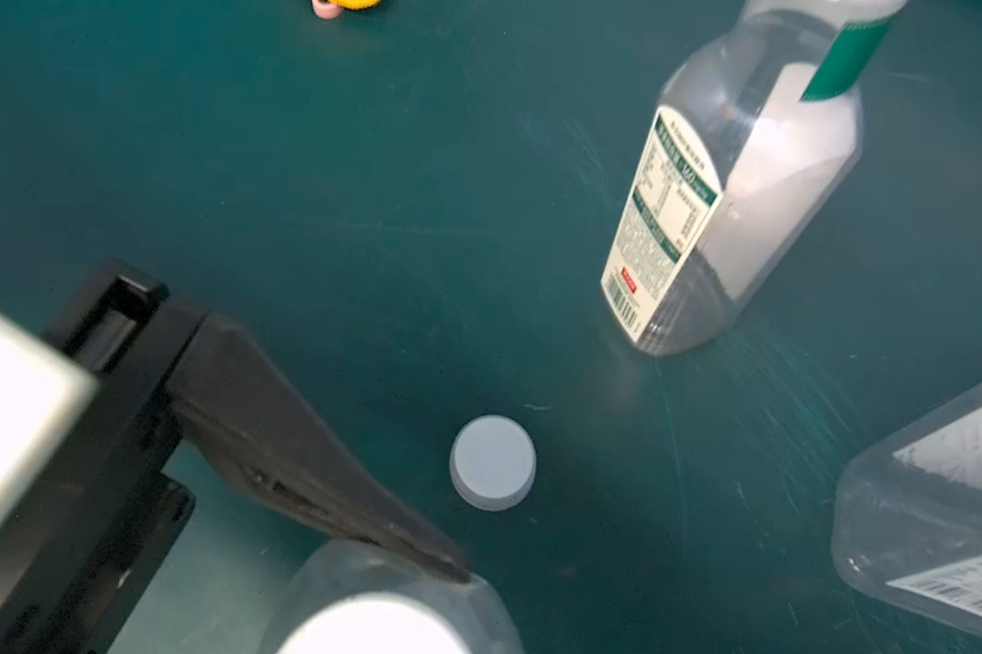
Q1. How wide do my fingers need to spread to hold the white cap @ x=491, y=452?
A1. 4.0 centimeters.

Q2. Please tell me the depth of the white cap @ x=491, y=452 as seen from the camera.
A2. 30.1 centimeters.

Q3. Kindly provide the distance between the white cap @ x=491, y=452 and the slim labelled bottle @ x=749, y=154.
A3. 15.6 centimeters.

